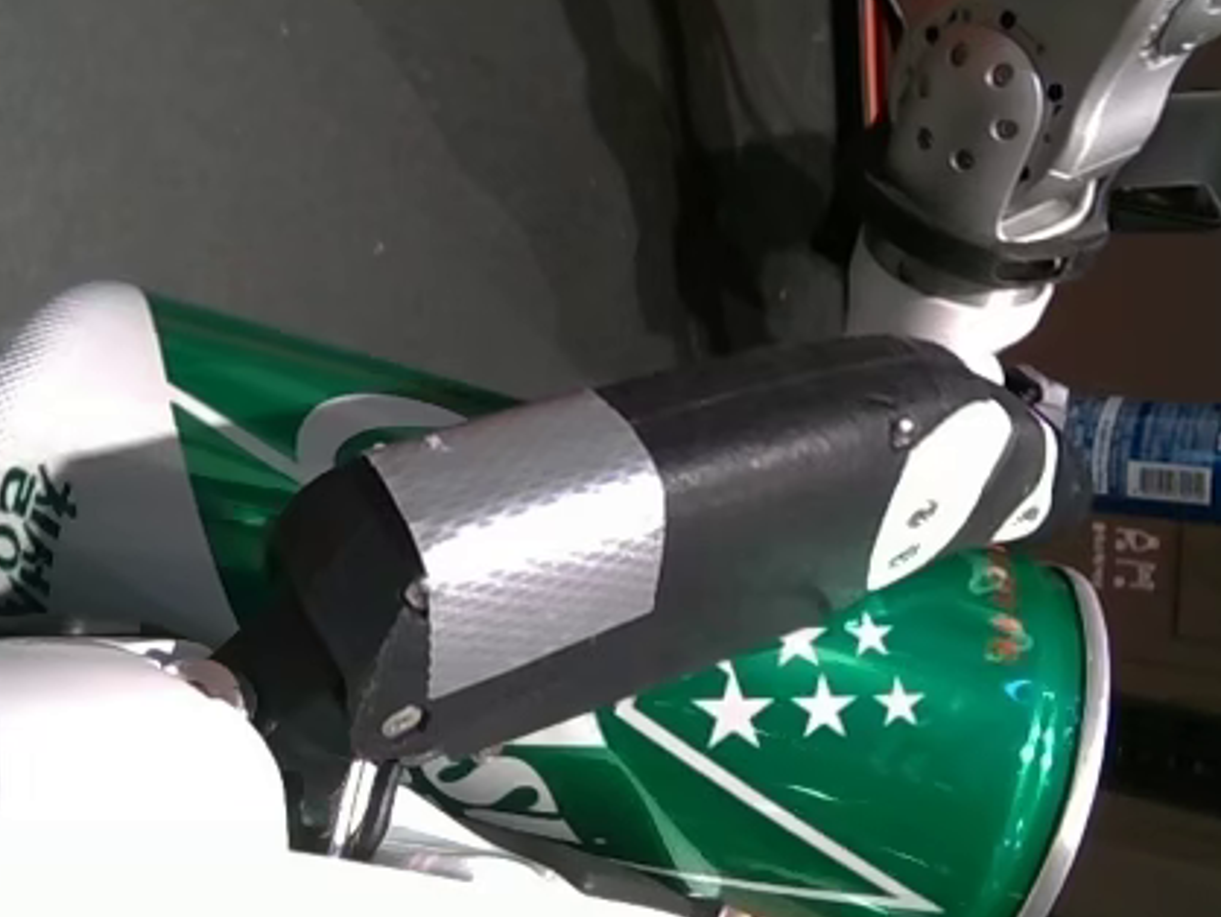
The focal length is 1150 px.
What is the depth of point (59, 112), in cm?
18.8
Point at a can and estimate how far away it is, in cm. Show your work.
Location: (1166, 459)
Endpoints: (1165, 516), (1175, 403)
Size in the image = √((1175 − 1165)² + (516 − 403)²) = 113 px
True size ≈ 4.7 cm
Depth = focal length × true size ÷ size in the image = 1150 × 4.7 ÷ 113 = 47.8 cm
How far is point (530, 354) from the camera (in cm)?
29.4
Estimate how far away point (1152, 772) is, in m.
0.574
